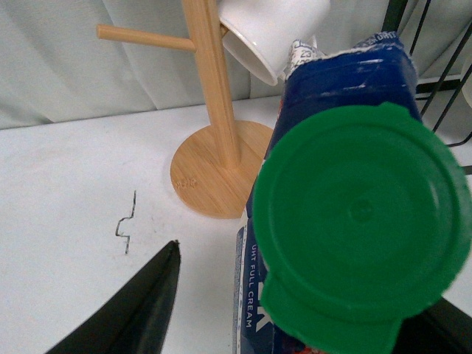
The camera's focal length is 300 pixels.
In image coordinates where x increases rightward, what sign, negative or positive, does the horizontal displacement from the wooden mug tree at (215, 165) to the green cap at (363, 212) have?
A. positive B. negative
A. positive
Mirror this picture across its vertical midline: is the green cap at (363, 212) now left or right of centre?
A. right B. left
B. left
Calling sorted(objects, key=lambda o: o.y) on pixel coordinates with y pointing down, which is last, the small white cup at (264, 27) or the green cap at (363, 212)?
A. the green cap B. the small white cup
A. the green cap
